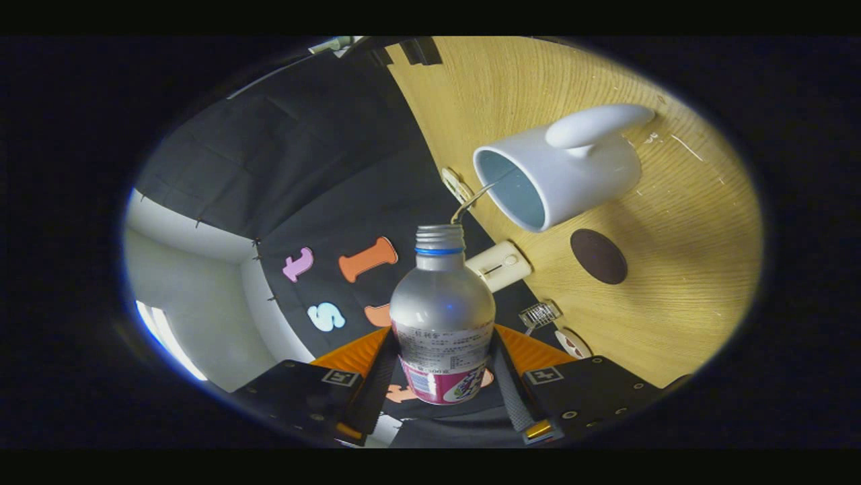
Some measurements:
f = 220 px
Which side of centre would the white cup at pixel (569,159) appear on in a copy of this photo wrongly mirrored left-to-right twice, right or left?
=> Right.
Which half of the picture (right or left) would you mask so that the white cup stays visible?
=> Left.
